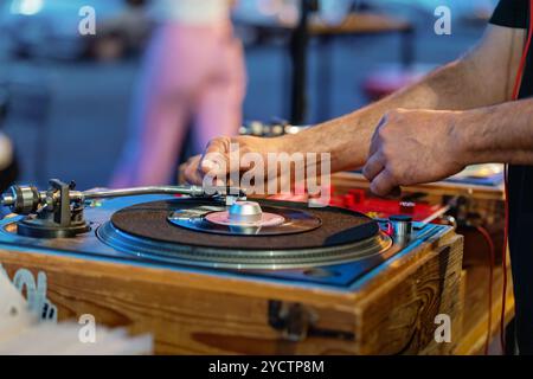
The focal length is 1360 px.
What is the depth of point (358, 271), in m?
1.468
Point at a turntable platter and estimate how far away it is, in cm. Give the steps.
Position in the image: (244, 248)
Edge pixels: (97, 231), (391, 243)
Size in pixels = √((391 − 97)² + (243 − 231)²) = 294 px
Physical size ≈ 33.0 cm
Depth = focal length × physical size / size in pixels = 1360 × 33.0 / 294 = 152.7 cm
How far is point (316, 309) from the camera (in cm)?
140.6
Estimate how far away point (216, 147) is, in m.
1.806
